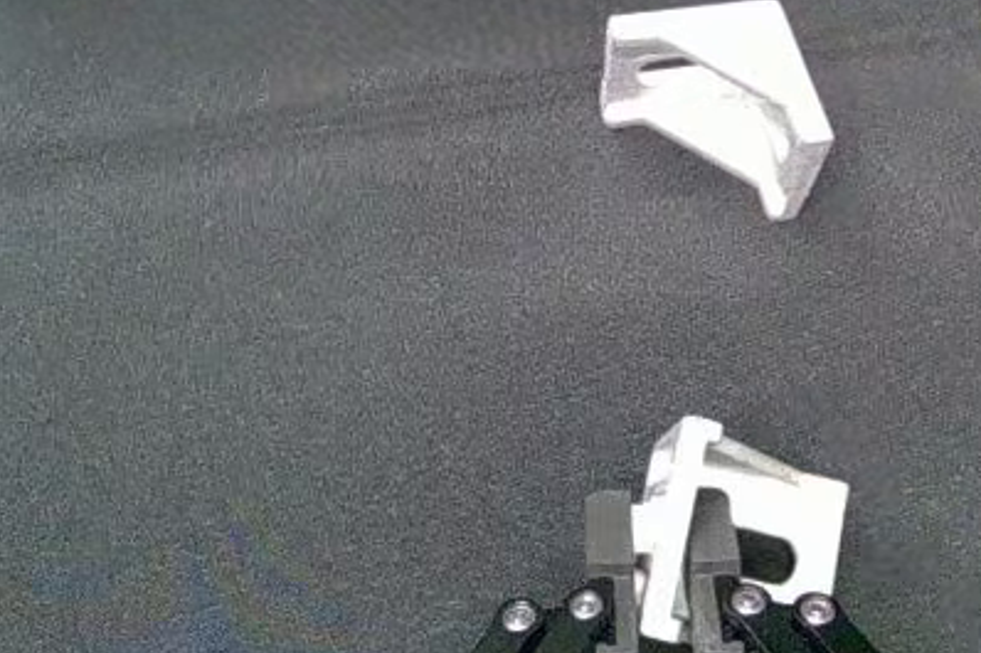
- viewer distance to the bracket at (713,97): 0.231 metres
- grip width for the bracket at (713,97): 0.054 metres
